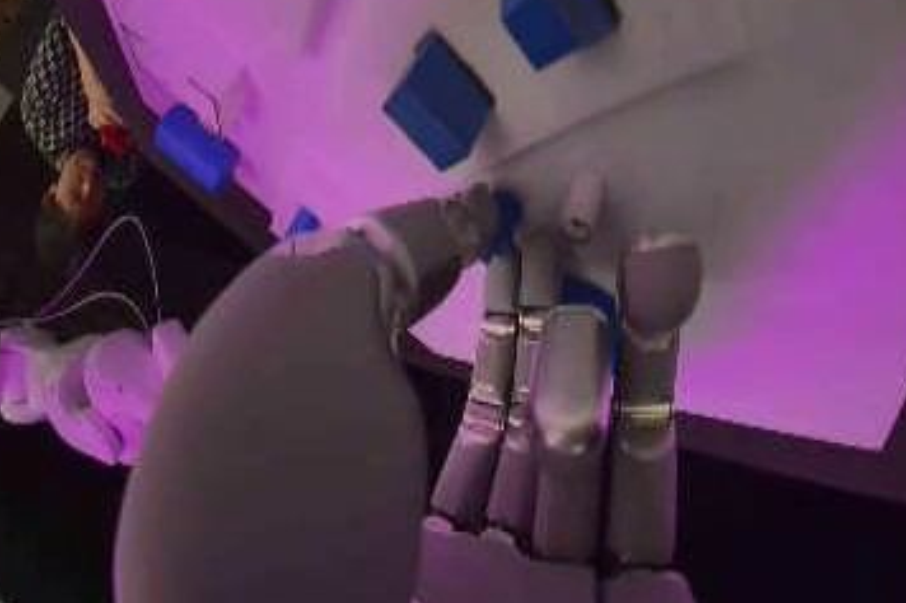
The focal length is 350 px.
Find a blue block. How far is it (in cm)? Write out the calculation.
Pixel: (439, 100)
Opposite edges: (409, 69), (474, 141)
Apparent span = sqrt((474 - 409)^2 + (141 - 69)^2) = 97 px
Real span: about 2.0 cm
Depth = focal length * real span / apparent span = 350 * 2.0 / 97 = 7.2 cm
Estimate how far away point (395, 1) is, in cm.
7.2
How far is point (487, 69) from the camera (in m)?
0.074
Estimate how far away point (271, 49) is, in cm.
11.1
